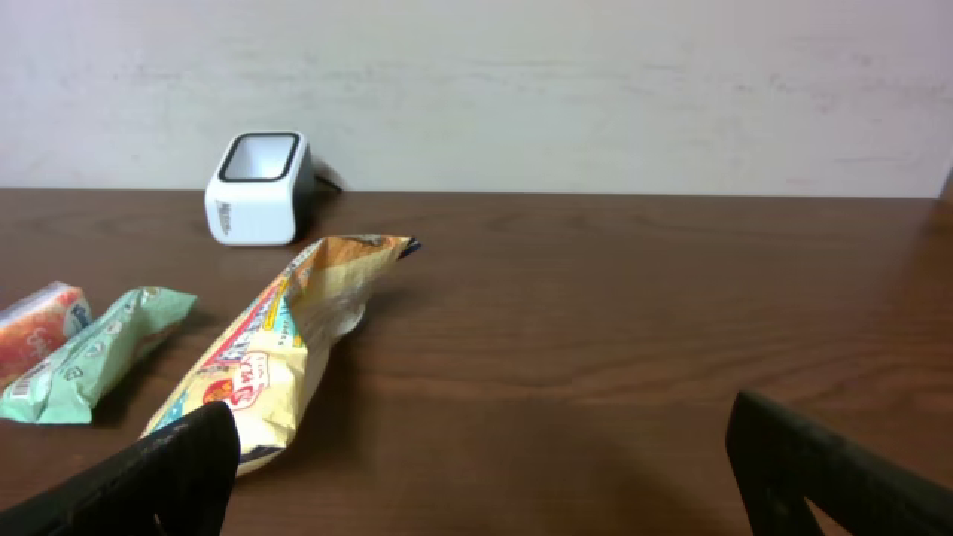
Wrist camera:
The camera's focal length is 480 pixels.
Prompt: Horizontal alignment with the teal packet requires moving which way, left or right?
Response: left

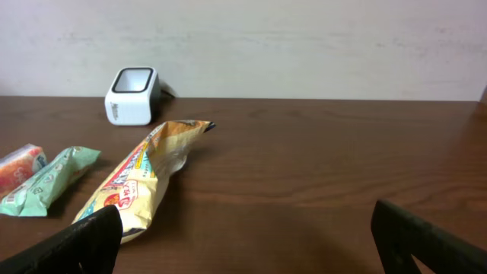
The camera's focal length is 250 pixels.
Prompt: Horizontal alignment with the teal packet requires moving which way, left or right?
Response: left

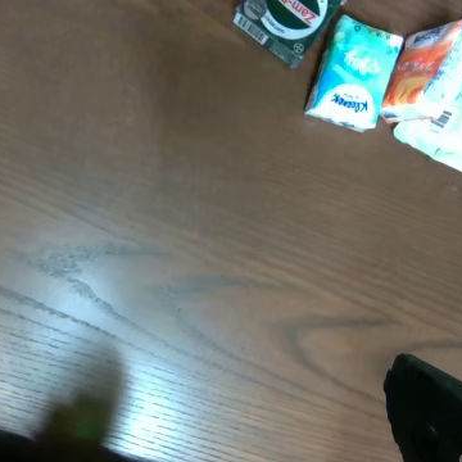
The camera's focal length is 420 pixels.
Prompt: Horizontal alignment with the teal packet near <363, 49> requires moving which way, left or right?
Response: right

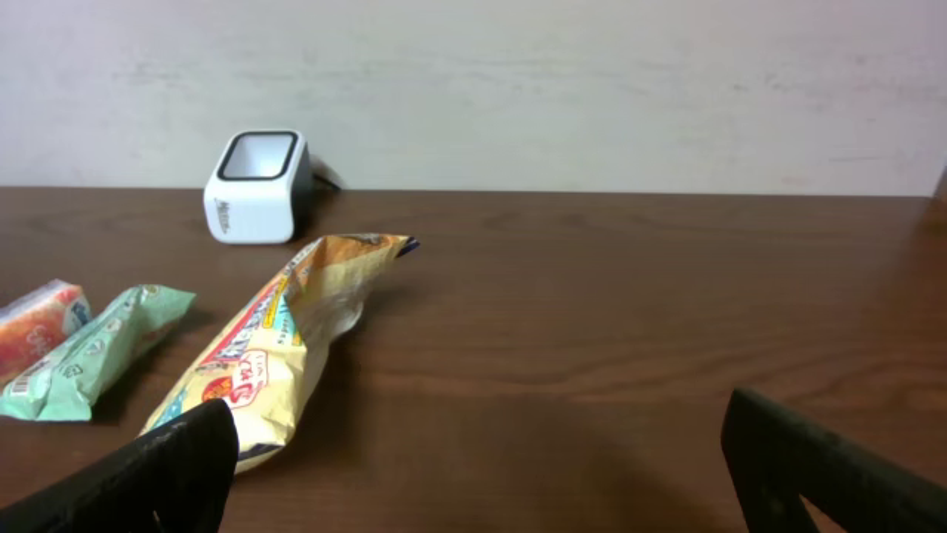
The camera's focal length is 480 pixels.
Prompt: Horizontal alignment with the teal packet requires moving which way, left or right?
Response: left

